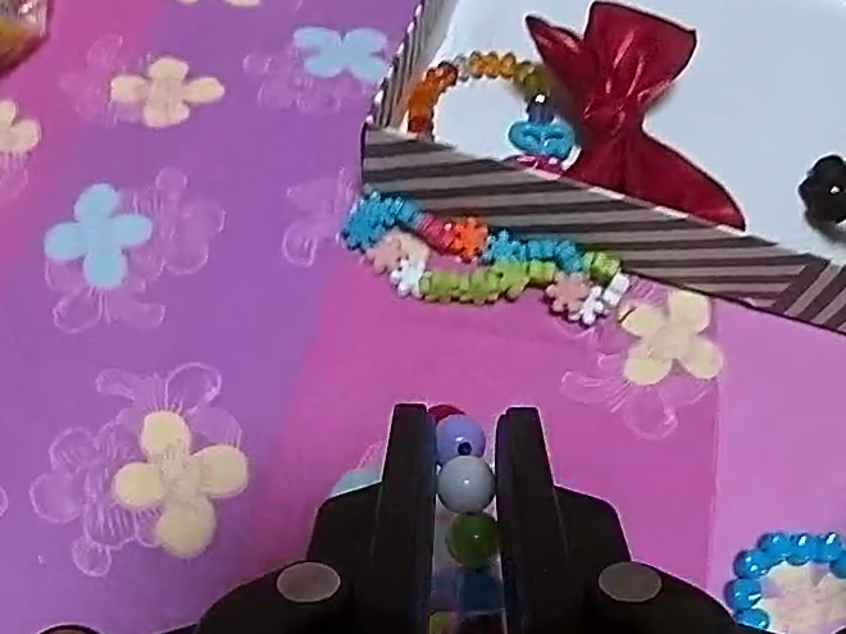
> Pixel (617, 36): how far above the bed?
Its height is 27 mm.
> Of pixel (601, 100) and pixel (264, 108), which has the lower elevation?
Pixel (264, 108) is lower.
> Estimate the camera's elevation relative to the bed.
It's 213 mm up.
